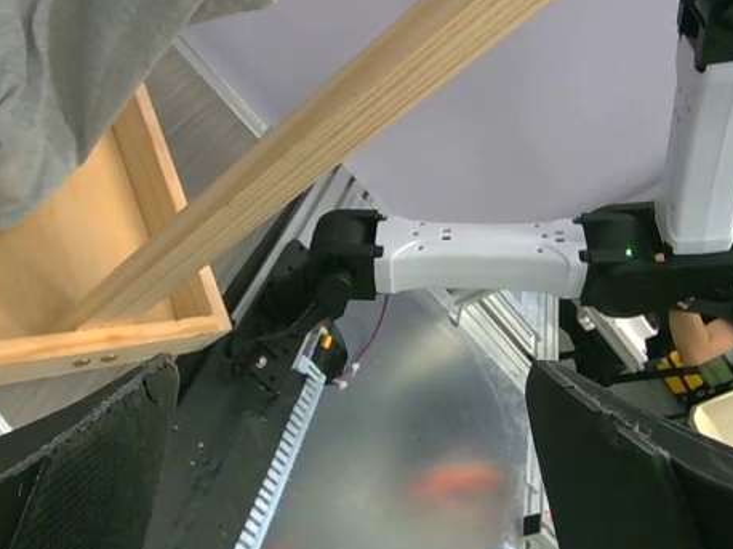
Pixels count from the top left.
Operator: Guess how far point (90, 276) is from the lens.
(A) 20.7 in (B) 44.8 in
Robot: (A) 20.7 in
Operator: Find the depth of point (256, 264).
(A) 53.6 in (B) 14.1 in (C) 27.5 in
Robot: (C) 27.5 in
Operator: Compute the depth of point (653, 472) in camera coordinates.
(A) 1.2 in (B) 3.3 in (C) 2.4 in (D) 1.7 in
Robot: (B) 3.3 in
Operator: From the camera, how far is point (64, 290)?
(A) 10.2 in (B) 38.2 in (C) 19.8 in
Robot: (C) 19.8 in
